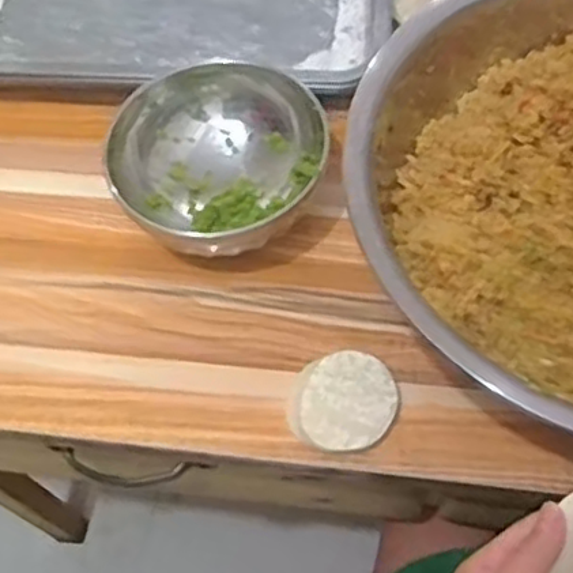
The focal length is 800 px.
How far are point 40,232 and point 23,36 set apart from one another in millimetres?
204

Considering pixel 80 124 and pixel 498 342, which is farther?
pixel 80 124

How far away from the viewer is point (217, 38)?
2.284ft

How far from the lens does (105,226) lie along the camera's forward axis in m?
0.610

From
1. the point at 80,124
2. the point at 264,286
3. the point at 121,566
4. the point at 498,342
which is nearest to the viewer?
the point at 498,342

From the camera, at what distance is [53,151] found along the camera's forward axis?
2.130ft

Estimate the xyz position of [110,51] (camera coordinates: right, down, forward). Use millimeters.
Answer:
(-150, -202, 697)

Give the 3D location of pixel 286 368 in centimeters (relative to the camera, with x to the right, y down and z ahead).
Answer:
(0.0, 5.5, 54.1)

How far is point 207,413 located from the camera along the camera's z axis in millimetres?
531

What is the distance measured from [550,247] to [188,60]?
344 millimetres

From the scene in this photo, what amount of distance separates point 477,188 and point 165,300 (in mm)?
230

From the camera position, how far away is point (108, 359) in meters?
0.557

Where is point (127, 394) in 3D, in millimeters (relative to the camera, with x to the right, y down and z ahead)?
(-106, 72, 542)

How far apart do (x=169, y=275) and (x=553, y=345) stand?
269mm

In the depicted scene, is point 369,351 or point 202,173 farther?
point 202,173

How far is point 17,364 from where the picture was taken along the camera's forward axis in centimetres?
56.1

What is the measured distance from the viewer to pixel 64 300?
0.584 meters

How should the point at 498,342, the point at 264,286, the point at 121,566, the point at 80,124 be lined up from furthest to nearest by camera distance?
the point at 121,566
the point at 80,124
the point at 264,286
the point at 498,342

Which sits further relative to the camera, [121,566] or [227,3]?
[121,566]

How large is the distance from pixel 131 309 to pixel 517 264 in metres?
0.268

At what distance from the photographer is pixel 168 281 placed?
58.1 cm

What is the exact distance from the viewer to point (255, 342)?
552 mm

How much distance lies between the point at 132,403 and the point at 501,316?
247 millimetres
